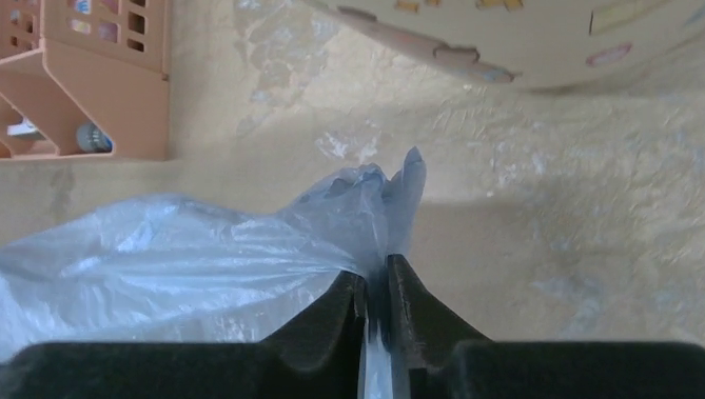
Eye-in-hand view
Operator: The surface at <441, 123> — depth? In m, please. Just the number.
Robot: 0.25
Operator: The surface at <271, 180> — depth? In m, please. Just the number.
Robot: 0.31
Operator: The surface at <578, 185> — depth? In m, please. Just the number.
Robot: 0.21
